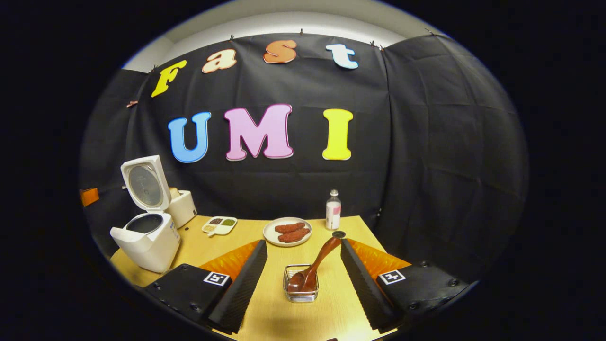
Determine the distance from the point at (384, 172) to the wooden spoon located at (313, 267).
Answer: 77.4 cm
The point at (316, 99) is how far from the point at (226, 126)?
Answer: 49.7 cm
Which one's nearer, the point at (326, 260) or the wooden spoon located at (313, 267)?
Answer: The wooden spoon located at (313, 267)
